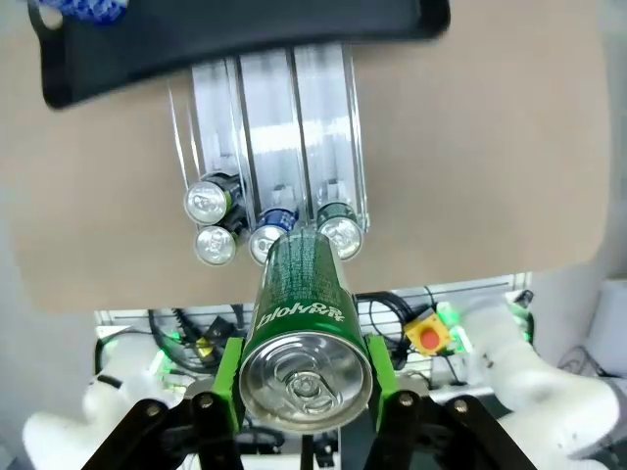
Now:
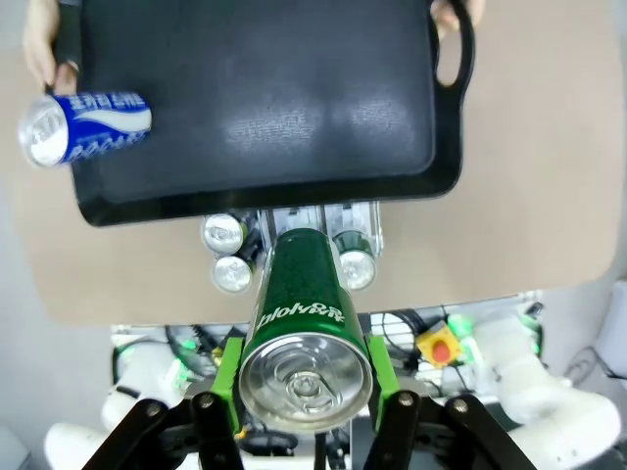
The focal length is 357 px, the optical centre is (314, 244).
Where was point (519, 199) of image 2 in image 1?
[505, 178]
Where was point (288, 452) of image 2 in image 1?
[275, 450]
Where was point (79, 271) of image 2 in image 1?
[63, 255]
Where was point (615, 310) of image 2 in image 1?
[605, 308]
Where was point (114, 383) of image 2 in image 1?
[96, 373]
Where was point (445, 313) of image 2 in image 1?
[433, 301]
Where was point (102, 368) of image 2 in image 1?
[88, 370]
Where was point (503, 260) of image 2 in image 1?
[490, 241]
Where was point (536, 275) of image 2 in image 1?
[525, 257]
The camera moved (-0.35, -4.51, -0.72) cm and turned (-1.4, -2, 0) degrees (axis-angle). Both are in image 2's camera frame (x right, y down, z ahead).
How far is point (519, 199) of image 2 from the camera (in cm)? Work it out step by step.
In image 1: (505, 178)
Lens distortion: too large to triangulate
Estimated depth: about 49.3 cm
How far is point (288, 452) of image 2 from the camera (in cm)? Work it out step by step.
In image 1: (275, 450)
Lens distortion: too large to triangulate
Estimated depth: about 88.5 cm
